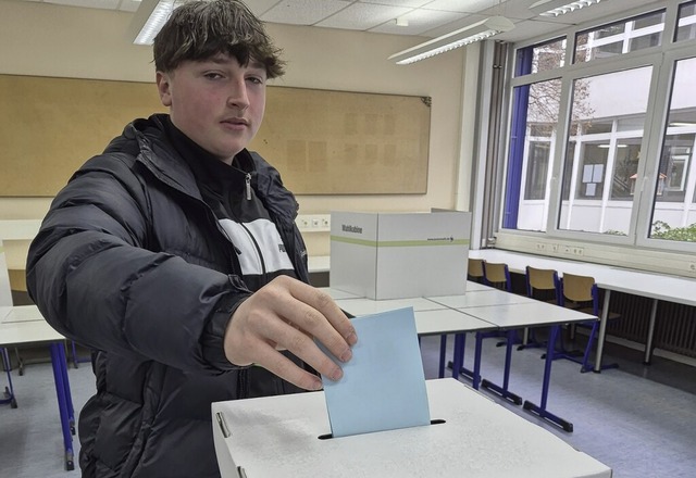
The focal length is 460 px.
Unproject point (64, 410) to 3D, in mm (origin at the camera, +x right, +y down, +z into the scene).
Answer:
(-1499, 906, 2455)

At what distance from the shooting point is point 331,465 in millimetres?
496

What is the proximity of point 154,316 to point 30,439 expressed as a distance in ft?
9.97

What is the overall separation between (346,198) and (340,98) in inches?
40.9

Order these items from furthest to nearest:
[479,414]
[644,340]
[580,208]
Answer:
[580,208]
[644,340]
[479,414]

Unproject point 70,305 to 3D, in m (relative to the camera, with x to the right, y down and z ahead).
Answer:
(-0.27, 0.07, 0.45)

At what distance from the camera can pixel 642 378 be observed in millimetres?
3654

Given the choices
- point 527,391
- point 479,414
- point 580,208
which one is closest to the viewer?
point 479,414

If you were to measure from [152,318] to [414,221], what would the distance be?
2.34 m

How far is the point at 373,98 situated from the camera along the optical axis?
495cm

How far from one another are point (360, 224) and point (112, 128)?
2.74 m

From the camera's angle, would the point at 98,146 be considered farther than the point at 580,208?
No

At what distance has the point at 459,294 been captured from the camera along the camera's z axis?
302 cm

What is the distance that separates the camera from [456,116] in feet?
17.6

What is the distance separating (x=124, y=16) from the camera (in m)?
4.12

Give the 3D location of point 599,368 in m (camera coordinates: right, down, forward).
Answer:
(2.04, 1.05, 3.76)

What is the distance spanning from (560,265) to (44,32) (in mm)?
5041

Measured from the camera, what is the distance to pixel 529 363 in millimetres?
4000

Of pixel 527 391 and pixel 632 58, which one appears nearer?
pixel 527 391

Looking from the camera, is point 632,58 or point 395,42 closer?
point 632,58

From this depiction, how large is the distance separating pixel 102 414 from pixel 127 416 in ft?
0.18

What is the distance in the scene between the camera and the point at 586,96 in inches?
188

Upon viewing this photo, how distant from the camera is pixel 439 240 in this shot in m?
2.75
